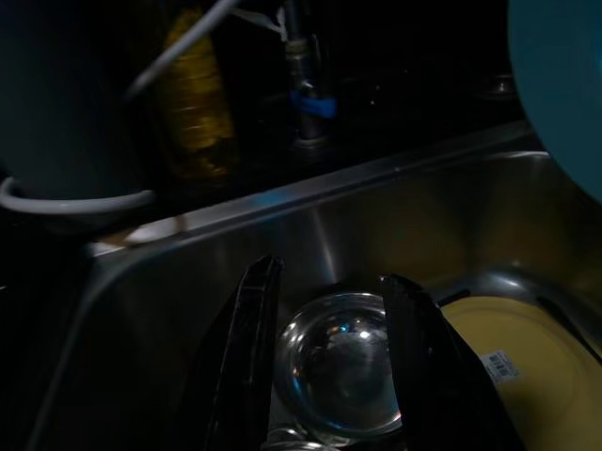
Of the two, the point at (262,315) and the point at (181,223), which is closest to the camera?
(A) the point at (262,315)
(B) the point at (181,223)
A
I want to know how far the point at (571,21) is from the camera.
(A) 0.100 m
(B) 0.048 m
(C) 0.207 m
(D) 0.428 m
C
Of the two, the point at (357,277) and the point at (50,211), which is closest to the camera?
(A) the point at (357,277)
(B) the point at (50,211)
B
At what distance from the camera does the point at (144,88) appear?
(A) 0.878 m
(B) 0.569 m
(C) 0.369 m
C
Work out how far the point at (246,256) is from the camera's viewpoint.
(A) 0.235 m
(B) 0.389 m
B
